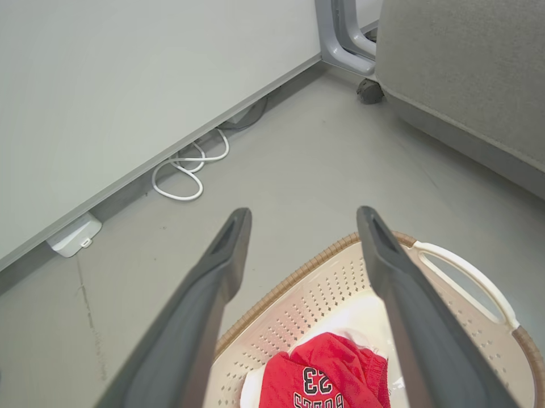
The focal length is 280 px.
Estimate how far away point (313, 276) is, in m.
0.314
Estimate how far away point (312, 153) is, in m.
0.618
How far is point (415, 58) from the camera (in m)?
0.425
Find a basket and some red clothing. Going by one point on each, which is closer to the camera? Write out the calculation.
Basket: at (324, 299), depth ≈ 36.4 cm
Red clothing: at (328, 375), depth ≈ 32.6 cm
Comparison: 32.6 < 36.4
Closer: red clothing
